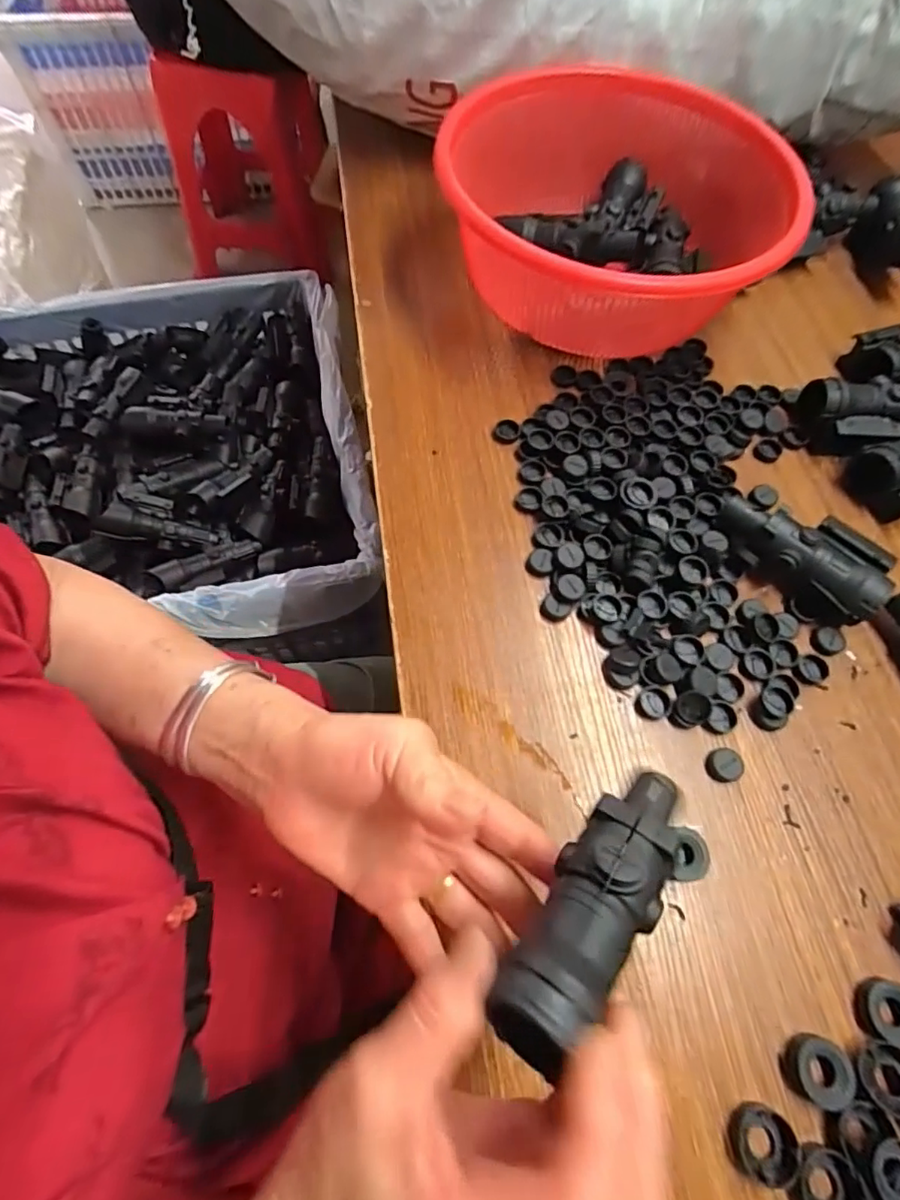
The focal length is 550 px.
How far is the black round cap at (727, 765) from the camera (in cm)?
36.0
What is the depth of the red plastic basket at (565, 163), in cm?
50.6
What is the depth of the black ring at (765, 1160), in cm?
27.7
